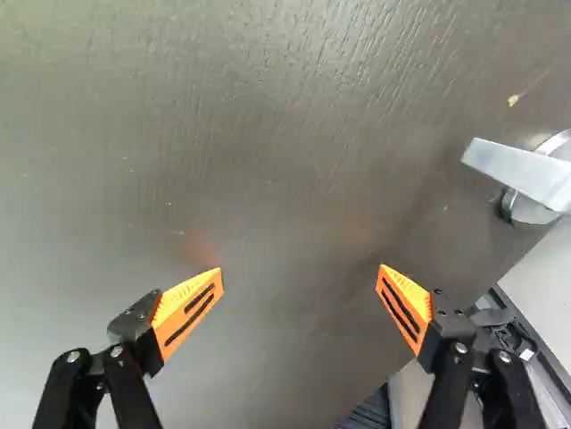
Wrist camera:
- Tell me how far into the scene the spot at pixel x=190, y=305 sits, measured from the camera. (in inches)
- 5.6 in.
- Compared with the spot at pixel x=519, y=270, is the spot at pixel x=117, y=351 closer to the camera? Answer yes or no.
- Yes.
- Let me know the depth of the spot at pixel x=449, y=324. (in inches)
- 4.5 in.
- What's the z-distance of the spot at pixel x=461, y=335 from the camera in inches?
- 4.4 in.
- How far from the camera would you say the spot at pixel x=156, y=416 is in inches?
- 2.9 in.
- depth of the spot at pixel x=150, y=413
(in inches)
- 2.9 in.
